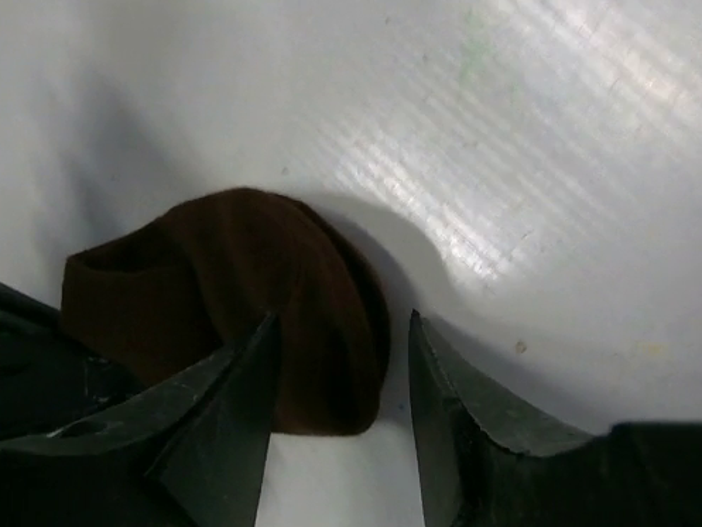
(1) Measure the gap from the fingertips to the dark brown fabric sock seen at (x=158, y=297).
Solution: About 6.3 centimeters.
